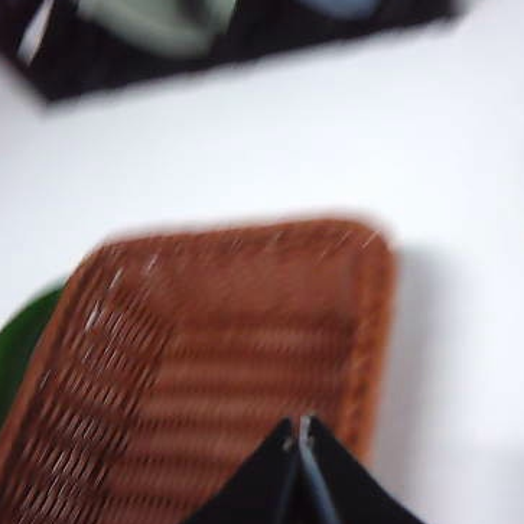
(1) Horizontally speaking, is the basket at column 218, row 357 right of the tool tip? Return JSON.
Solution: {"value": false}
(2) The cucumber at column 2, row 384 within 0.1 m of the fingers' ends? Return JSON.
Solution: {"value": false}
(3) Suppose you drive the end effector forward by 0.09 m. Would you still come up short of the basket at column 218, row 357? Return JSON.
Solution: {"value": true}
